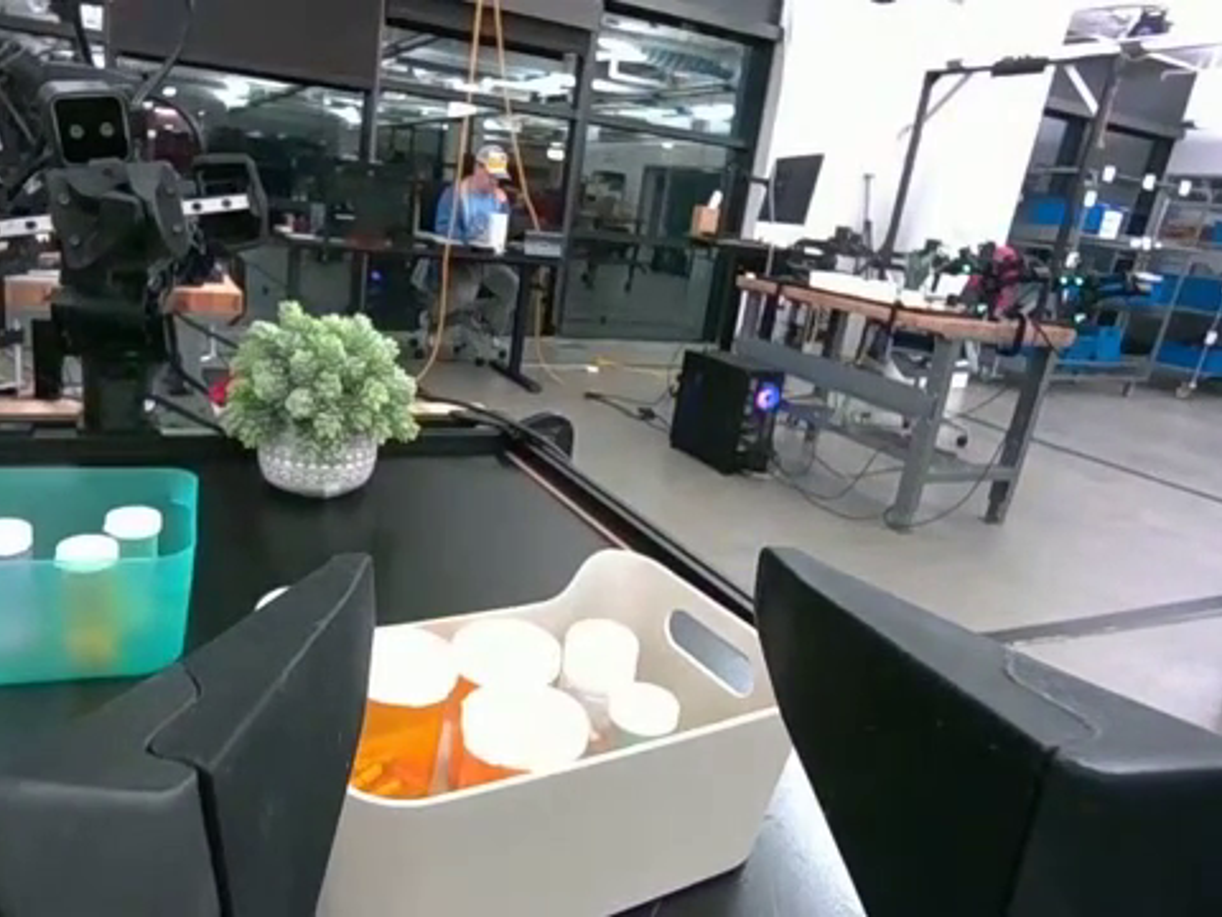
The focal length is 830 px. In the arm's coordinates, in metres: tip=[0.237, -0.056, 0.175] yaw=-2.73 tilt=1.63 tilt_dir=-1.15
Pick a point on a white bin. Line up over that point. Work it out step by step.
White bin: pixel (574, 841)
Where the gripper would land: below the picture
Gap right in the picture ~ 0.032 m
Gap up in the picture ~ 0.118 m
Picture right, in the arm's axes = (cos(yaw), sin(yaw)) = (cos(-2.73), sin(-2.73)) = (-0.916, -0.400)
Picture up, in the arm's axes = (-sin(yaw), cos(yaw)) = (0.400, -0.916)
Move = gap right * picture right + gap up * picture up = 0.032 * (-0.916, -0.400) + 0.118 * (0.400, -0.916) = (0.018, -0.121) m
New position = tip + move = (0.237, -0.056) + (0.018, -0.121) = (0.255, -0.177) m
Length of the move = sqrt(0.018**2 + (-0.121)**2) = 0.122 m
Lined up before the move (within 0.02 m)? 0.122 >= 0.02, so no
